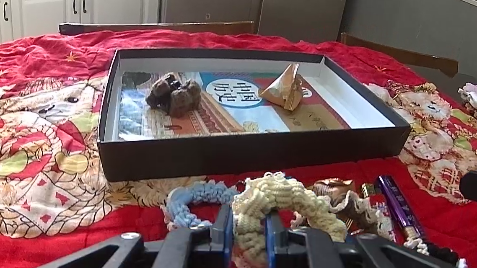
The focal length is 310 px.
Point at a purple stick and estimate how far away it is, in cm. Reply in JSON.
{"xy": [398, 202], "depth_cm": 26.3}
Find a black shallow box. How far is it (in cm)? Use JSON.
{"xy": [252, 157], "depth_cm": 27.6}
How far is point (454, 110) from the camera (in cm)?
49.3
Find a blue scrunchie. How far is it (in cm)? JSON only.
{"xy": [193, 197], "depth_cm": 23.5}
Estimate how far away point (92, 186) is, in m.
0.23
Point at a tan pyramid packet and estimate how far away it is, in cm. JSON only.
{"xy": [286, 88], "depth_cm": 36.9}
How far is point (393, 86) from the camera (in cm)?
53.5
